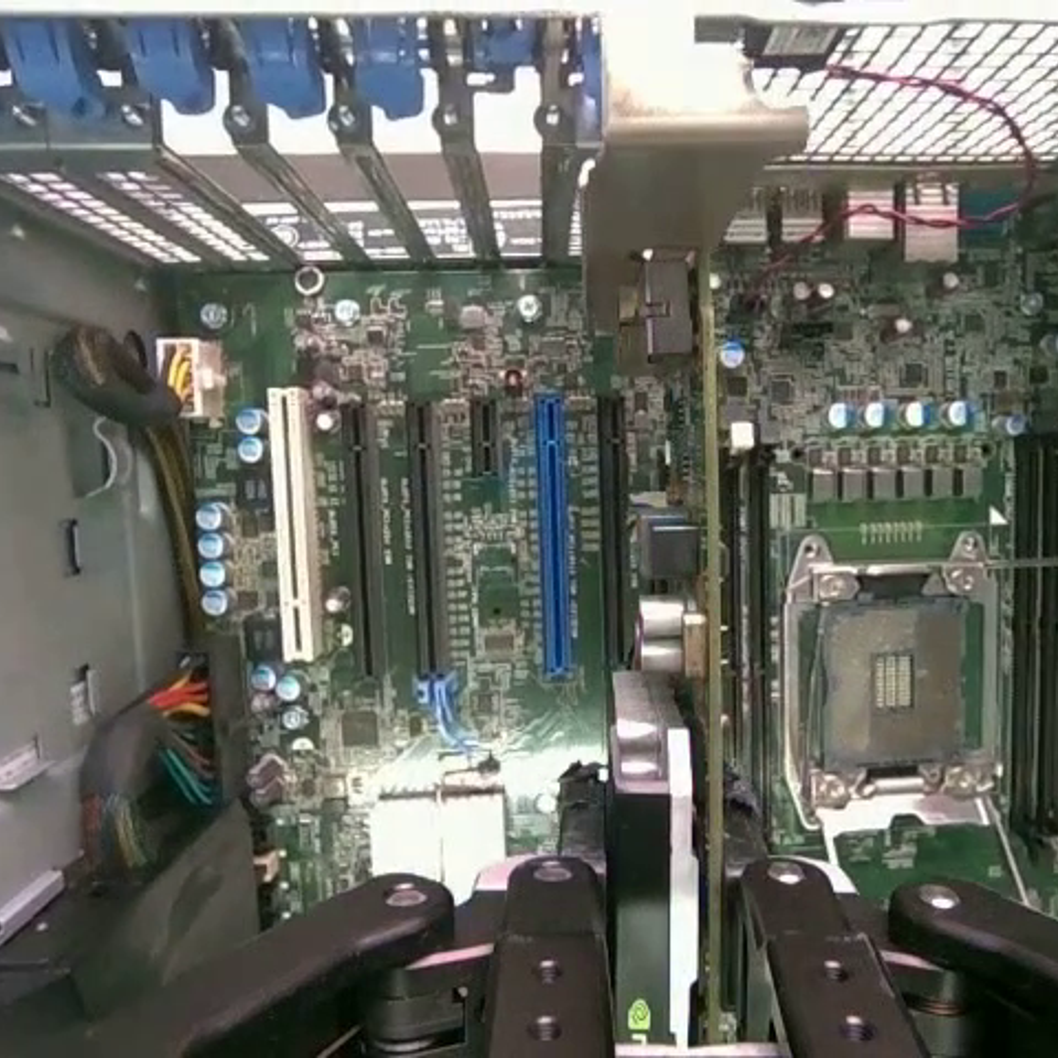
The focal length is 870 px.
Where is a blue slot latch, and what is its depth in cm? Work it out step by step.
Position in the image: (384, 56)
Opposite edges: (355, 71), (421, 66)
Apparent size = √((421 − 355)² + (71 − 66)²) = 66 px
True size ≈ 1.2 cm
Distance = focal length × true size / apparent size = 870 × 1.2 / 66 = 15.8 cm
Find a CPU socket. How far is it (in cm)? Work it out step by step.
Position in the image: (898, 684)
Opposite edges: (889, 563), (889, 823)
Apparent size = 823 − 563 = 260 px
True size ≈ 8.8 cm
Distance = focal length × true size / apparent size = 870 × 8.8 / 260 = 29.4 cm
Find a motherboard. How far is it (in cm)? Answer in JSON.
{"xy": [481, 552], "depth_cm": 28.6}
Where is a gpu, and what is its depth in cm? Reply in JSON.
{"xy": [668, 814], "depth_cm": 11.9}
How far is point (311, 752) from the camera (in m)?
0.287
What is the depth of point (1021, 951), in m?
0.090
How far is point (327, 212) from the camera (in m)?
0.221
